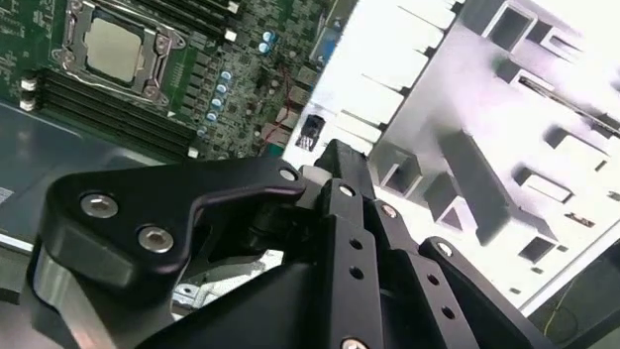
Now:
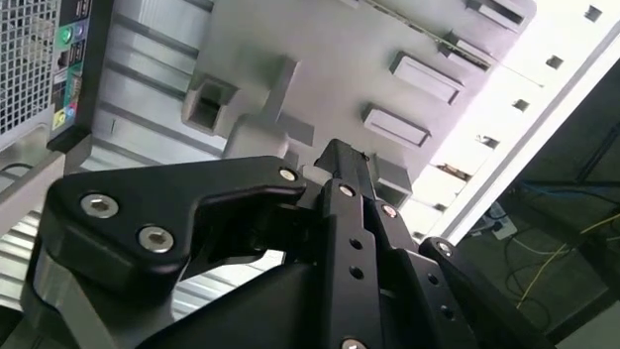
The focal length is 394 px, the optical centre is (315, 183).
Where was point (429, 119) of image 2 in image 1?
[575, 182]
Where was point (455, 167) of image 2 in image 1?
[581, 216]
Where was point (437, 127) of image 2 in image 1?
[581, 188]
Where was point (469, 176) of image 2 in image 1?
[593, 224]
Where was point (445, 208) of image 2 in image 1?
[566, 249]
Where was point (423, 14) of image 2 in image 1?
[586, 101]
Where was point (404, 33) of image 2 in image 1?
[567, 115]
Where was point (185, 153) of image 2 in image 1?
hidden
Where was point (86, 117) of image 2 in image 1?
hidden
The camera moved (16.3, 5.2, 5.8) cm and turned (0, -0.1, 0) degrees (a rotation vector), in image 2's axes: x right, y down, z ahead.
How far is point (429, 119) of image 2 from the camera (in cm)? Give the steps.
In image 1: (575, 182)
Lens distortion: small
Corrected for the turn = (575, 182) rotated by (0, 0.1, 0) degrees = (576, 182)
Disparity in x = 576 - 429 = 147 px
Pixels from centre = 576 - 315 = 261 px
Depth = (focal length * move right - pixels from centre * move ahead) / disparity = (394 * 16.3 - 261 * 5.8) / 147 = (6422.2 - 1513.8) / 147 = 4908.4 / 147 = 33.4 cm
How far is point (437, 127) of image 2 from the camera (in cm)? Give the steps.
In image 1: (581, 188)
Lens distortion: small
Corrected for the turn = (581, 188) rotated by (0, 0.1, 0) degrees = (582, 188)
Disparity in x = 582 - 437 = 145 px
Pixels from centre = 582 - 315 = 267 px
Depth = (focal length * move right - pixels from centre * move ahead) / disparity = (394 * 16.3 - 267 * 5.8) / 145 = (6422.2 - 1548.6) / 145 = 4873.6 / 145 = 33.6 cm
